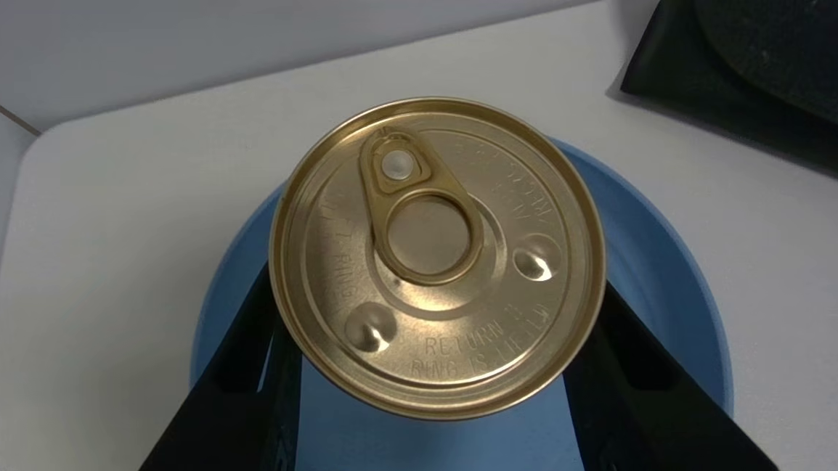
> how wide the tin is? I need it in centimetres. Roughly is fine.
Around 7 cm, I'd say.
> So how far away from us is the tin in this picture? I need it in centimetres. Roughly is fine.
9 cm.
